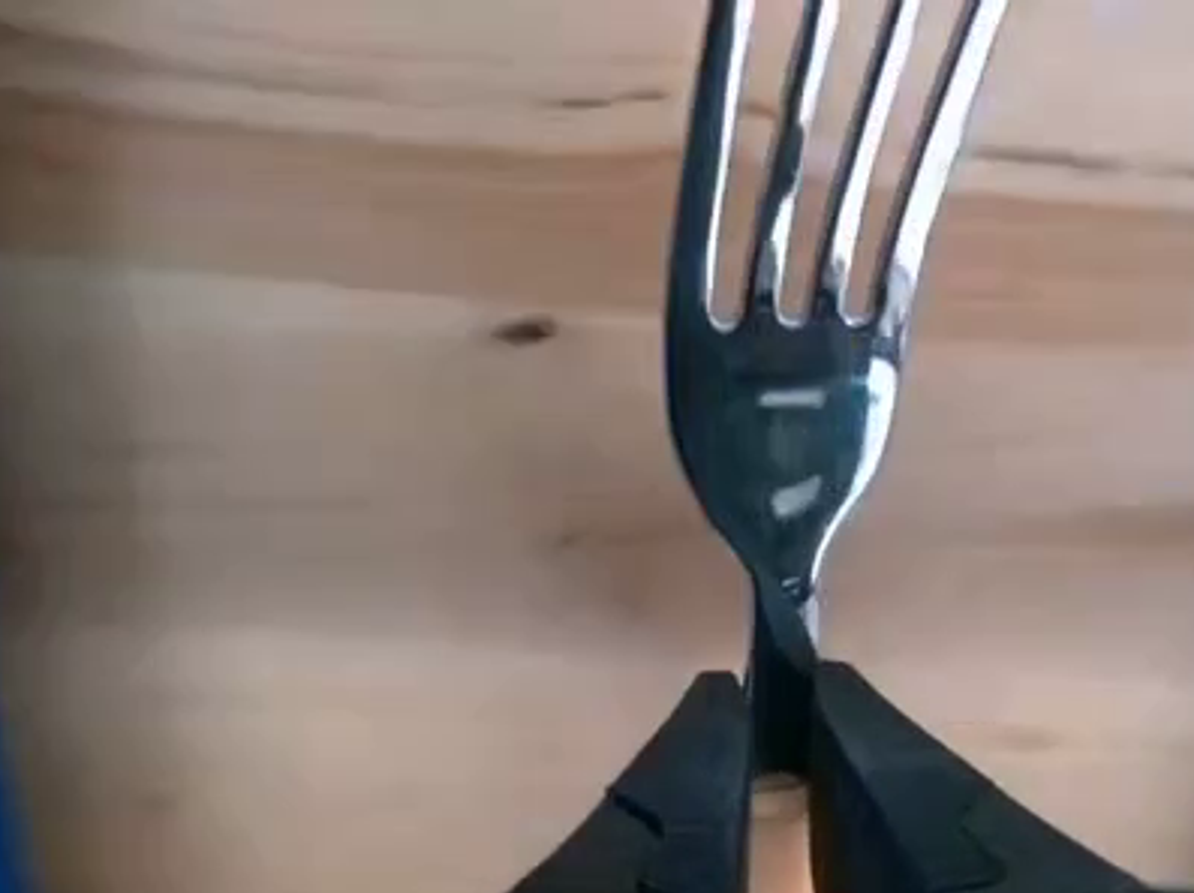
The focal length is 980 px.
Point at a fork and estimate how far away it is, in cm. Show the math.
Pixel: (783, 386)
Opposite edges: (670, 330), (897, 390)
Span in the image = √((897 − 670)² + (390 − 330)²) = 235 px
Physical span ≈ 2.4 cm
Distance = focal length × physical span / span in the image = 980 × 2.4 / 235 = 10.0 cm
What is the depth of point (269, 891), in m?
0.139
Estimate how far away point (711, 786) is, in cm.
7.5
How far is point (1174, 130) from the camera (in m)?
0.112
